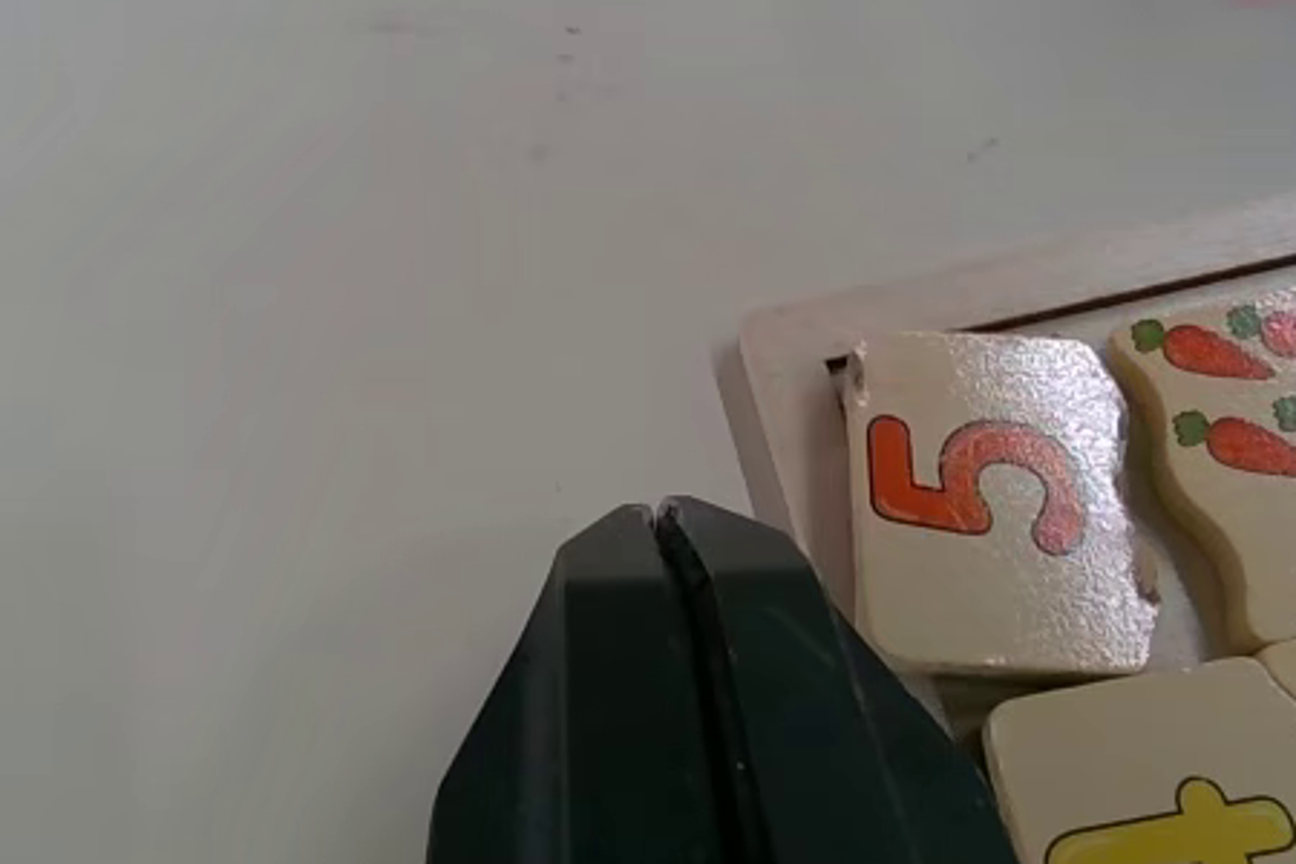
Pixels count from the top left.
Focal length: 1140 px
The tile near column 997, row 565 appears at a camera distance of 11.0 centimeters.
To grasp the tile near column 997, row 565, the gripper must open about 2.6 centimeters.
